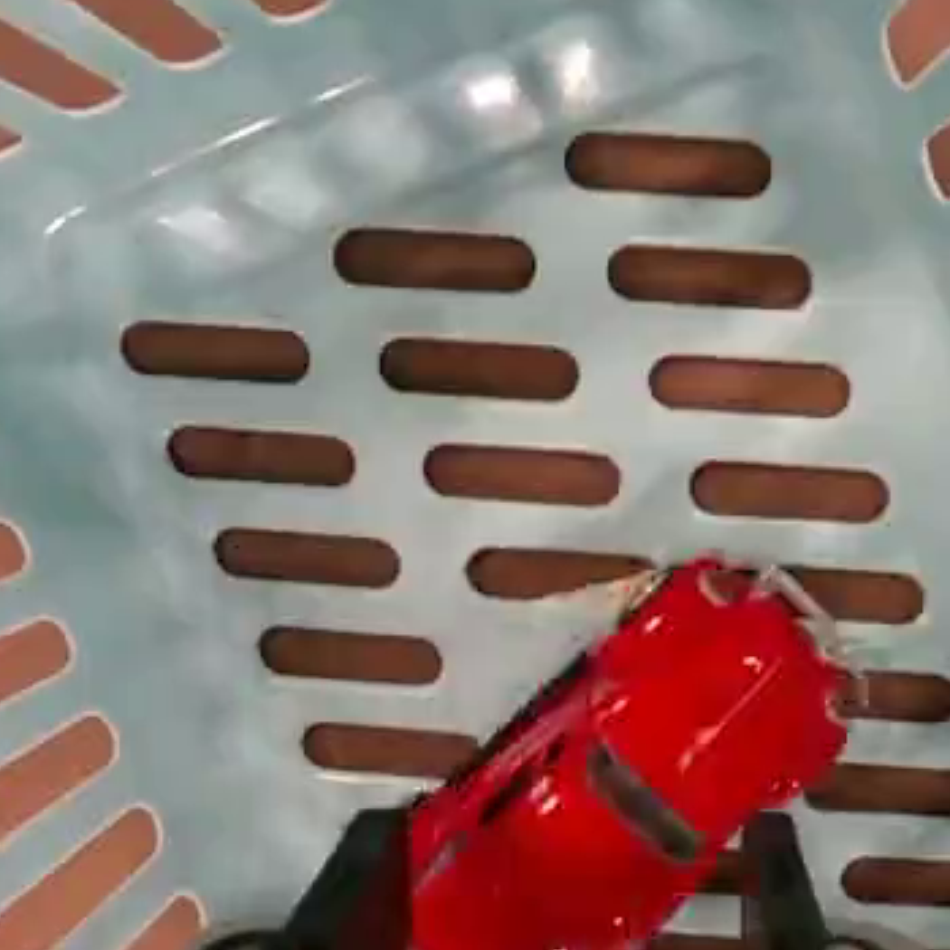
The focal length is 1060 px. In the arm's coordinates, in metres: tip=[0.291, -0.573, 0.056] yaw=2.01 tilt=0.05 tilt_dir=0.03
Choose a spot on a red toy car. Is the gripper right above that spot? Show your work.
Red toy car: pixel (631, 780)
Where the gripper would land: (587, 812)
Offset right in the image ~ 0.007 m
Offset up in the image ~ 0.006 m
Image right, in the arm's axes = (cos(yaw), sin(yaw)) = (cos(2.01), sin(2.01)) = (-0.425, 0.905)
Image up, in the arm's axes = (-sin(yaw), cos(yaw)) = (-0.905, -0.425)
Move = offset right * image right + offset up * image up = 0.007 * (-0.425, 0.905) + 0.006 * (-0.905, -0.425) = (-0.008, 0.004) m
Target = tip + move = (0.291, -0.573) + (-0.008, 0.004) = (0.283, -0.569) m
Length of the move = sqrt((-0.008)**2 + 0.004**2) = 0.009 m
Lined up (within 0.02 m)? 0.009 < 0.02, so yes
